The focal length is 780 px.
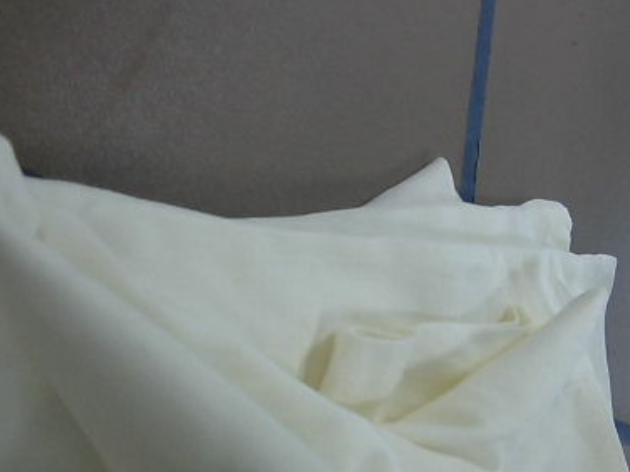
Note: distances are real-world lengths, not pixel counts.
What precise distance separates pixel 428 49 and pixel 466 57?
0.026 m

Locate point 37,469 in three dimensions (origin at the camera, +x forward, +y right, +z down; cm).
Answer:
(17.1, -5.9, 5.0)

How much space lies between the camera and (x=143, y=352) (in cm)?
17.9

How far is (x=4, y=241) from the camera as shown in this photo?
167 mm

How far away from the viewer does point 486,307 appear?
0.281 m

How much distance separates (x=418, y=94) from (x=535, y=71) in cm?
9.4

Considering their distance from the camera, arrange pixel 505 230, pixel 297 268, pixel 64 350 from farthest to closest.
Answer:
pixel 505 230, pixel 297 268, pixel 64 350

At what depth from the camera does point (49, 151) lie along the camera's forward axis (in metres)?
0.189

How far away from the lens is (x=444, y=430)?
25.1 cm

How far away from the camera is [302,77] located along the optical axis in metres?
0.250

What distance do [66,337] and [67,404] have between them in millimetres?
16

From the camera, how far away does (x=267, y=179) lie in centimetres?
23.4

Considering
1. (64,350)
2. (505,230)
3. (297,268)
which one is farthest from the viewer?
(505,230)

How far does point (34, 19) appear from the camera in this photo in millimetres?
192

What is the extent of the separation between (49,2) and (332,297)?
107mm

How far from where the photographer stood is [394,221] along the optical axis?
25.6 cm

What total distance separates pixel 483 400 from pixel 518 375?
2.3 cm

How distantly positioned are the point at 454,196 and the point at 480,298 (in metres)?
0.040

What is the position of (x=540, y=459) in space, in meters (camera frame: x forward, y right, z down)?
(0.302, 0.090, 0.090)

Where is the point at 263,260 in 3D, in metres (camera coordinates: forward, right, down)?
(0.216, -0.014, 0.007)

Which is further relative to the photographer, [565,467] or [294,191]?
[565,467]

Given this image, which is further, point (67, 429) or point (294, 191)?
point (294, 191)

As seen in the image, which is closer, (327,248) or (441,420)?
(327,248)
